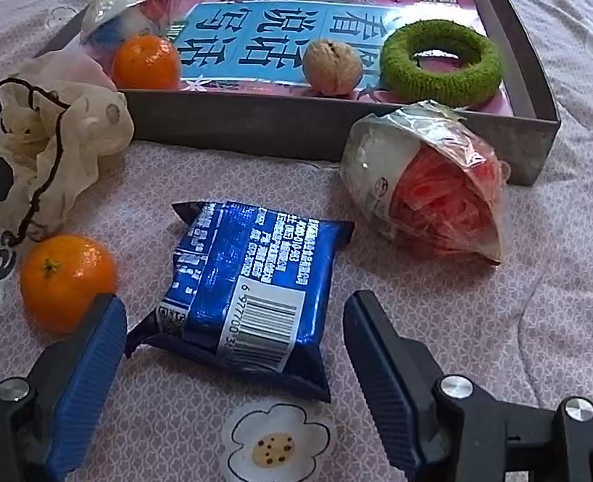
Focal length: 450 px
Q1. Is the spot at pixel (x=428, y=363) at less than 0.07 m from the camera?
Options: Yes | No
A1. No

Q2. Please tell me the depth of the spot at pixel (x=296, y=65) as seen from the camera.
Options: 0.123 m | 0.249 m
A2. 0.249 m

Q3. Give me the depth of the spot at pixel (x=159, y=412).
Options: 0.263 m | 0.139 m
A3. 0.139 m

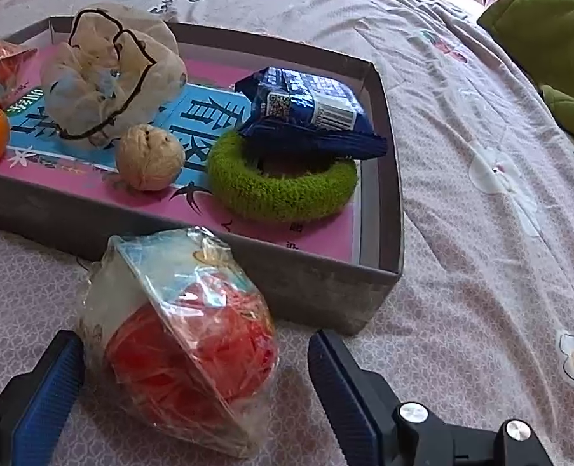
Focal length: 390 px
Q4. Is the spot at pixel (x=468, y=208) at less than 0.4 m from the camera?
Options: Yes | No
A4. Yes

Q5. Please tell me the depth of the spot at pixel (x=396, y=430) as seen from the camera.
Options: 0.077 m | 0.141 m | 0.259 m
A5. 0.077 m

Q6. Give me the depth of the spot at pixel (x=444, y=179).
Options: 0.243 m | 0.347 m
A6. 0.243 m

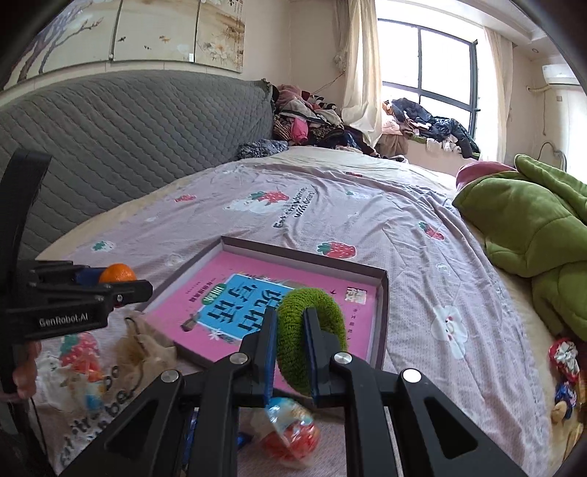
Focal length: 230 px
Q7. Is the spot at pixel (x=142, y=353) at less than 0.3 m from the camera?
Options: Yes | No
A7. Yes

Q8. Please tell me the depth of the spot at pixel (x=409, y=377) as seen from the camera.
Options: 0.024 m | 0.063 m | 0.039 m
A8. 0.063 m

Q9. Give me the depth of the spot at pixel (x=198, y=258).
Options: 0.359 m | 0.225 m | 0.572 m | 0.912 m
A9. 0.359 m

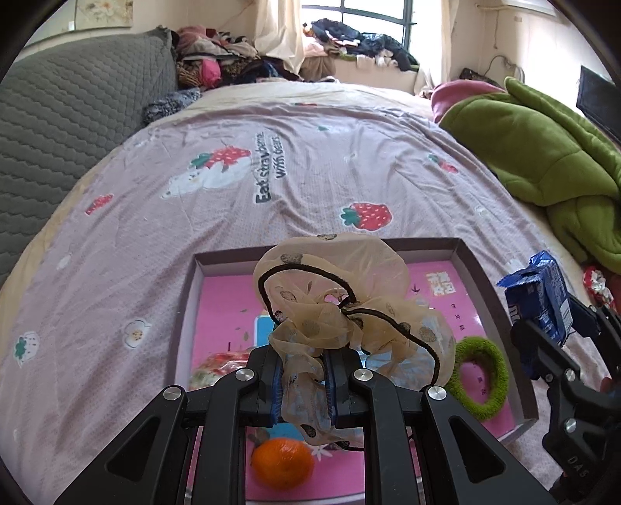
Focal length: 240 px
Q10. Is the spot at pixel (x=130, y=394) at less than 0.07 m from the camera?
Options: No | Yes
A10. No

Q11. Please tell me the depth of the spot at pixel (x=351, y=301) as seen from the camera.
Options: 0.331 m | 0.091 m | 0.215 m | 0.140 m
A11. 0.091 m

Q12. Give me the depth of the spot at pixel (x=310, y=60).
Options: 3.125 m | 1.669 m
A12. 1.669 m

